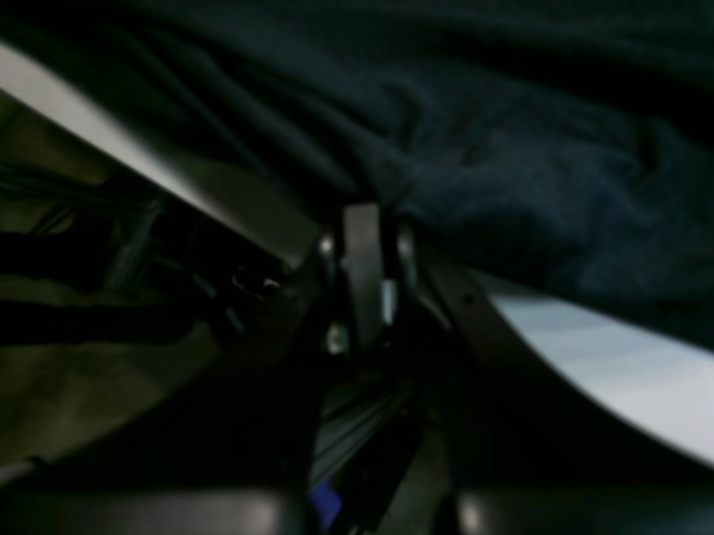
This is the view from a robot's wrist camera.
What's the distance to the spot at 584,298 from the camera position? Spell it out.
Thirteen centimetres.
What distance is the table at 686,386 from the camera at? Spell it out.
Thirteen centimetres.
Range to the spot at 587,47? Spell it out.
Thirteen centimetres.
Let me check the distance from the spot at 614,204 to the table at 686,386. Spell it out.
Six centimetres.
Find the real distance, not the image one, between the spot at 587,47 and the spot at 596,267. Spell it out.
Seven centimetres.
